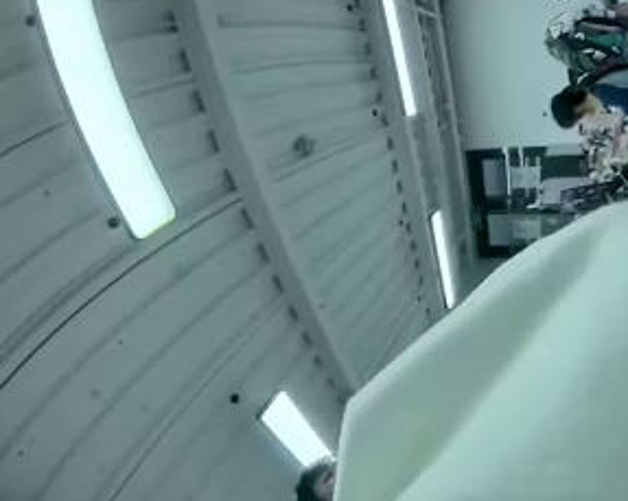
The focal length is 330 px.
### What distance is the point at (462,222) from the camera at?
461 cm

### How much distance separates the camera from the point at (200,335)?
191 cm

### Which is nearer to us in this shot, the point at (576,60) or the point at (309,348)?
The point at (576,60)

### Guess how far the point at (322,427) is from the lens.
253 cm

